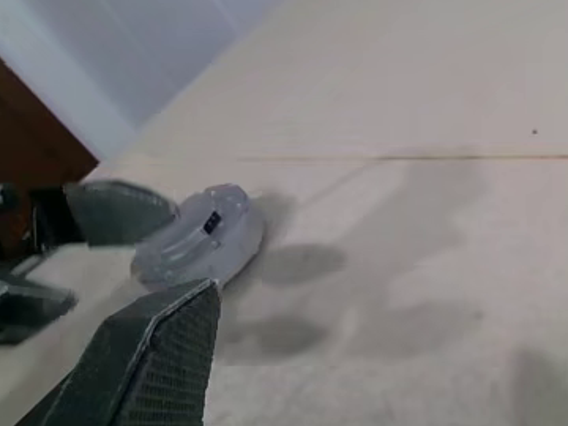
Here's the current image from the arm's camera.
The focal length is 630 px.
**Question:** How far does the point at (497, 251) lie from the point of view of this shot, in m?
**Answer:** 0.264 m

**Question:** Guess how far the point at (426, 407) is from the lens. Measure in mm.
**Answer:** 225 mm

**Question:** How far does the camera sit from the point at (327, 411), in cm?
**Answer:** 25.5 cm

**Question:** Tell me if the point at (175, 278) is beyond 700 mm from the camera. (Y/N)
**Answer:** N

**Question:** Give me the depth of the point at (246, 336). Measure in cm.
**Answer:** 33.1 cm

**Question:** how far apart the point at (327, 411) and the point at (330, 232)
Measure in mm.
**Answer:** 128 mm

